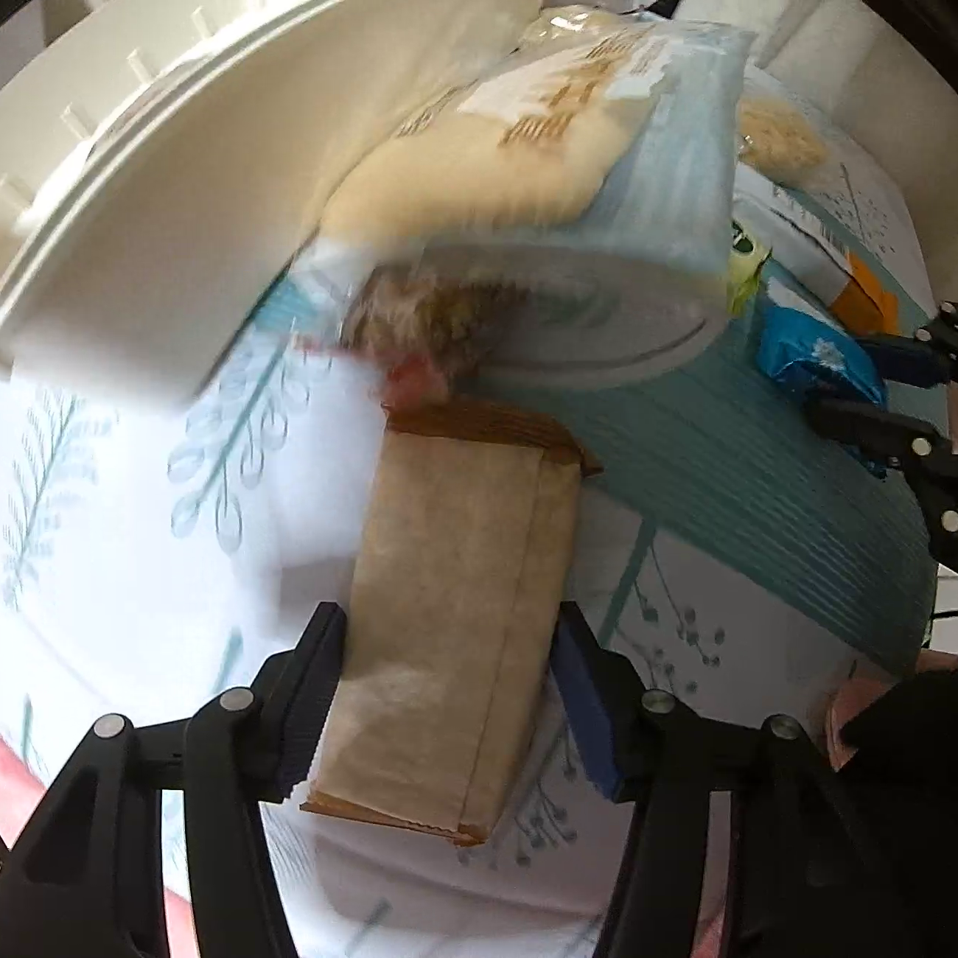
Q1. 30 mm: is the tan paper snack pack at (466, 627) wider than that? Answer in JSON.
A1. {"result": true}

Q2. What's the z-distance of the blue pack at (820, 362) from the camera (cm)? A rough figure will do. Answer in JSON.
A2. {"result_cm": 11}

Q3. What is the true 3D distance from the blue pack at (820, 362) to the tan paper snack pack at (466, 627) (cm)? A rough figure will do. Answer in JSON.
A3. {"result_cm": 14}

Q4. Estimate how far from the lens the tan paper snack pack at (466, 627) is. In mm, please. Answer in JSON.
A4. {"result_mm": 106}

